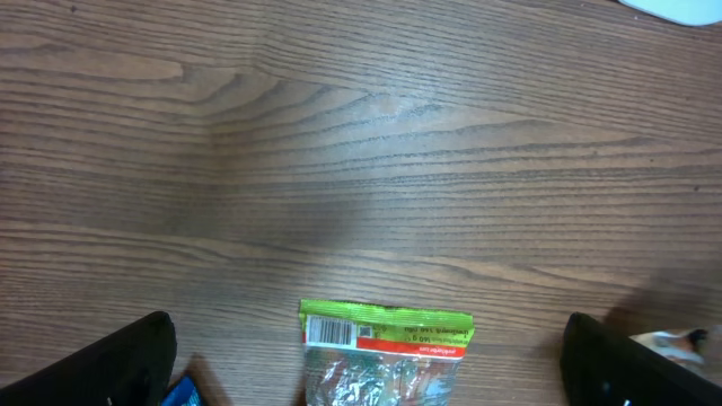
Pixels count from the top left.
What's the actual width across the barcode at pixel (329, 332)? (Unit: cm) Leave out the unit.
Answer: 2.0
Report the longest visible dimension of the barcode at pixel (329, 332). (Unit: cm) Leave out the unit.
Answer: 3.6
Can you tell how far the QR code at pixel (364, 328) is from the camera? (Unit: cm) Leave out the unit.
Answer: 28.1
